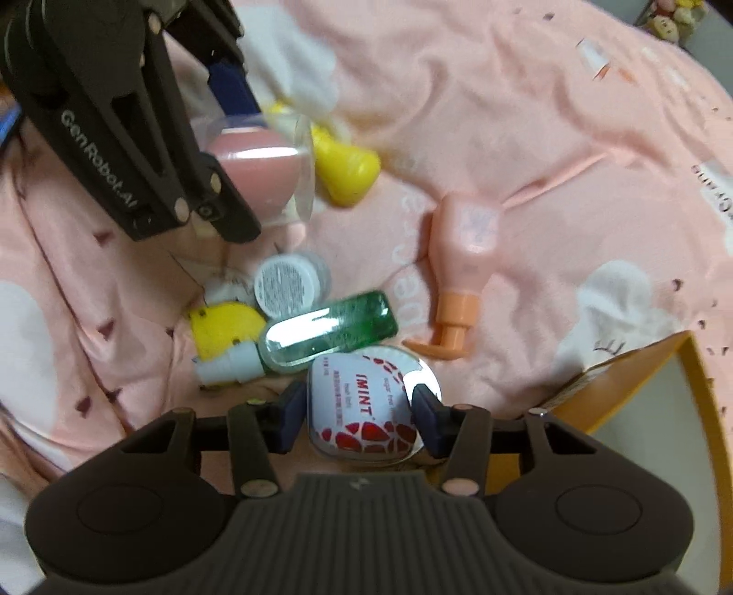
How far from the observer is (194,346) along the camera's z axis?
0.708 feet

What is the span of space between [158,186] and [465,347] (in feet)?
0.619

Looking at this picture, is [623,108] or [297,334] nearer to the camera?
[297,334]

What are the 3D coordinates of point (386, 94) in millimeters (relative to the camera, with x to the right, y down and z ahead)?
(17, -139, 192)

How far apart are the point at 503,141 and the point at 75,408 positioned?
1.027 feet

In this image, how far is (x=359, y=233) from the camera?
218 millimetres

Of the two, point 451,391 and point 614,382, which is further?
point 451,391

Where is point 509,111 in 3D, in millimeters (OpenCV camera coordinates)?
(108, -144, 204)

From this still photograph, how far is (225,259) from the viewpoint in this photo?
21.5cm

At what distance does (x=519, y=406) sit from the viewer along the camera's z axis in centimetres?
20.9

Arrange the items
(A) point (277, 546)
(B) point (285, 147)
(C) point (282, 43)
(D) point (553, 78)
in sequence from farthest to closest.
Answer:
(D) point (553, 78)
(C) point (282, 43)
(B) point (285, 147)
(A) point (277, 546)

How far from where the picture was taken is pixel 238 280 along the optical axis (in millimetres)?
220

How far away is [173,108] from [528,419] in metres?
0.133

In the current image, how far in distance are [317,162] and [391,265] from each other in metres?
0.081

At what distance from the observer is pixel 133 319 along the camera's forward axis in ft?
0.607

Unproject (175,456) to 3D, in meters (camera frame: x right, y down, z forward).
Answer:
(-0.040, 0.032, 0.062)

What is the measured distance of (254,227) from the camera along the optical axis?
135 millimetres

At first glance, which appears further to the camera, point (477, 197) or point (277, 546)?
point (477, 197)

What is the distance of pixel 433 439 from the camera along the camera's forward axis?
0.100 metres

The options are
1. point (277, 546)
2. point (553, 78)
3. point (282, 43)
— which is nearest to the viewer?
point (277, 546)

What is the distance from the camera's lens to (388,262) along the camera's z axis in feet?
0.726

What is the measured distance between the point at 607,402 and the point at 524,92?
0.245m

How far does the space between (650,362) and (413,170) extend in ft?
0.607
